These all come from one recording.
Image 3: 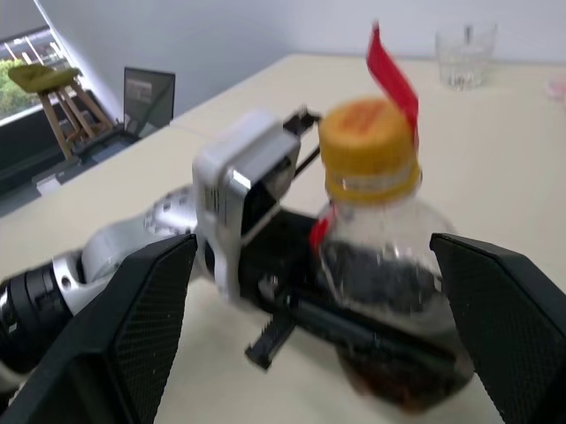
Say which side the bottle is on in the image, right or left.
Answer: right
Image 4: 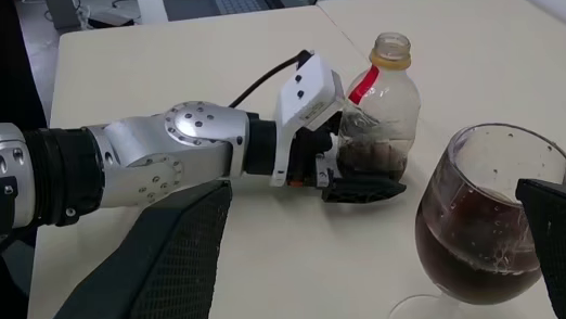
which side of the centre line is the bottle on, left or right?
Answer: right
